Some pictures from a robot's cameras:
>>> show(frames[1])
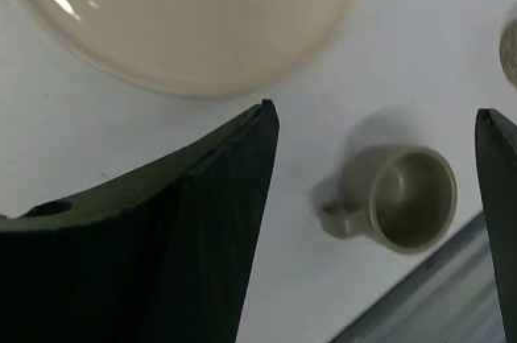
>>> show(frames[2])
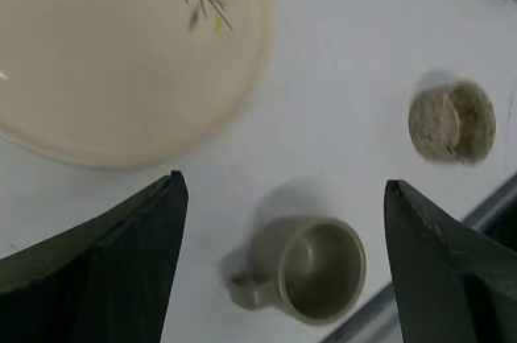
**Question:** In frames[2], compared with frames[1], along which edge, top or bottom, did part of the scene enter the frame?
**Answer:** Top.

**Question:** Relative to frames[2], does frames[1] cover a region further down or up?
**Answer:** Down.

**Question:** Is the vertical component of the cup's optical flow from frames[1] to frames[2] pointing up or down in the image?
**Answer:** Down.

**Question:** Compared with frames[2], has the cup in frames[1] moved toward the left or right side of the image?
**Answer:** Right.

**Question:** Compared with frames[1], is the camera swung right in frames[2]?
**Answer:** Yes.

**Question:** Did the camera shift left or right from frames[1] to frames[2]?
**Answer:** Right.

